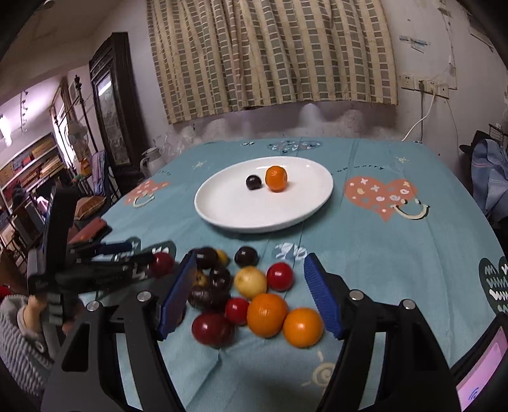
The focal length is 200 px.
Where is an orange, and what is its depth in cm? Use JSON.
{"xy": [276, 178], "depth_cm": 34.9}
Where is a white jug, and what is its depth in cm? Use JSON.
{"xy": [149, 162], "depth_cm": 100.6}
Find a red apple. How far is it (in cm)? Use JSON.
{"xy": [163, 263], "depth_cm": 24.1}
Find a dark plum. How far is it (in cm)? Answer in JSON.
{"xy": [253, 182], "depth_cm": 39.1}
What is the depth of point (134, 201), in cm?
47.1
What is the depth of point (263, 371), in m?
0.13
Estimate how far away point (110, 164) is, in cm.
160.8
